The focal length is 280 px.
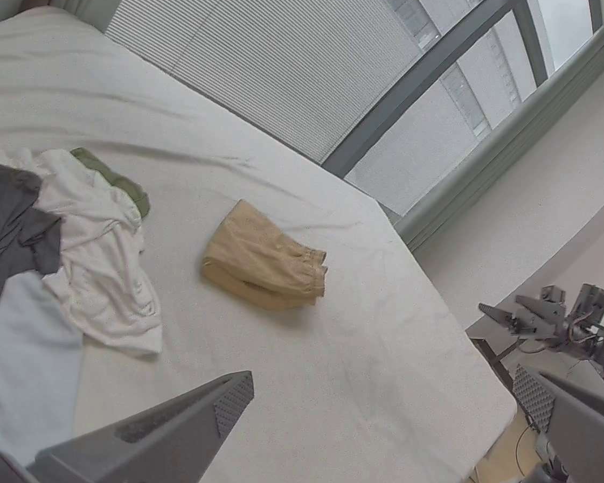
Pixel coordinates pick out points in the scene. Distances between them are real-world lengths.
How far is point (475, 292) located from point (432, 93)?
1.44 m

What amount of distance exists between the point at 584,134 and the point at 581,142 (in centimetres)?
7.9

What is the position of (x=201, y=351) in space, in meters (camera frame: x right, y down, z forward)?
(-0.148, 0.155, 0.390)

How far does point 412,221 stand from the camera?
1876 mm

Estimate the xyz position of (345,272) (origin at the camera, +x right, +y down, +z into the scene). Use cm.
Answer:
(12.7, 9.1, 82.1)

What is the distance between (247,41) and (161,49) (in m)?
0.36

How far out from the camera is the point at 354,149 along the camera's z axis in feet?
5.00

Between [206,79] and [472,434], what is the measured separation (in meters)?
1.62

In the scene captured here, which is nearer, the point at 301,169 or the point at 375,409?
the point at 375,409

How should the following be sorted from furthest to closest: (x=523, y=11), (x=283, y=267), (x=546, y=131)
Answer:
(x=546, y=131) > (x=523, y=11) > (x=283, y=267)

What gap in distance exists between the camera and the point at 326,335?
0.57 metres

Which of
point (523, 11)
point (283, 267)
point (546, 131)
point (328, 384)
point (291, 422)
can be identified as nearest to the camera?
point (291, 422)

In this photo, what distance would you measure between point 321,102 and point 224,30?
60.1 centimetres

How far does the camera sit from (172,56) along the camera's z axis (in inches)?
40.49

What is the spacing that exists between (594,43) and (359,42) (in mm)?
1905

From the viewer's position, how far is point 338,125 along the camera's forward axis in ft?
4.96

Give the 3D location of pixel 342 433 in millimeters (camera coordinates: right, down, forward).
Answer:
(51, 318, 409)

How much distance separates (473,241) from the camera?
6.079ft

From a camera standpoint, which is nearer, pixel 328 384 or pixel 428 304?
pixel 328 384

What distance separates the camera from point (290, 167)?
115.2 cm

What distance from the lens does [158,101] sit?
0.79m

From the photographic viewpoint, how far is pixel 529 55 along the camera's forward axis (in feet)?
4.20

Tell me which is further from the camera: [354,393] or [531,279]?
[531,279]
